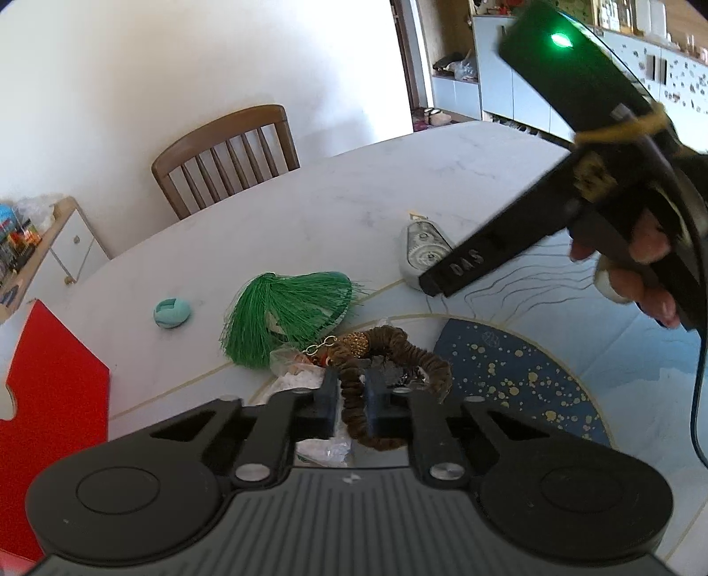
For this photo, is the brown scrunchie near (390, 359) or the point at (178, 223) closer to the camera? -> the brown scrunchie near (390, 359)
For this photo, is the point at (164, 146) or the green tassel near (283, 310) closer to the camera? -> the green tassel near (283, 310)
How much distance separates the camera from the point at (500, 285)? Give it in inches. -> 9.6 in
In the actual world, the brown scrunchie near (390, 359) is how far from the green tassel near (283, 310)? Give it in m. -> 0.085 m
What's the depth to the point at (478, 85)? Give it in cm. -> 204.8 cm
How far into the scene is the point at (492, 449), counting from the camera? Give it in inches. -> 2.6 in
